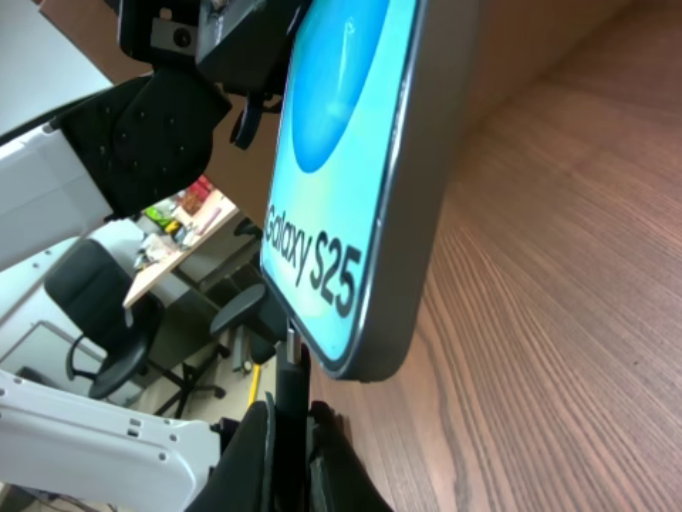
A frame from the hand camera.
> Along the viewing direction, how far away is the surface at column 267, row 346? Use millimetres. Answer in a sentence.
The distance between the lens and the surface at column 267, row 346 is 1601 millimetres.
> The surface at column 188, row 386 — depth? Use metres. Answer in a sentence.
Relative to the camera, the surface at column 188, row 386 sits at a depth of 2.49 metres.
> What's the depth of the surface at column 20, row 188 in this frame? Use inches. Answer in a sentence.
The z-distance from the camera to the surface at column 20, row 188 is 8 inches.
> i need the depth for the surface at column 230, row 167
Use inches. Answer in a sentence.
Measured from the camera, the surface at column 230, row 167 is 30 inches away.
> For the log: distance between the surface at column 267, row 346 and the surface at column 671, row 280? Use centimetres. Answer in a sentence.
The distance separating the surface at column 267, row 346 and the surface at column 671, row 280 is roughly 134 centimetres.
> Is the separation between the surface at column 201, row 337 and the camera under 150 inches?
Yep.
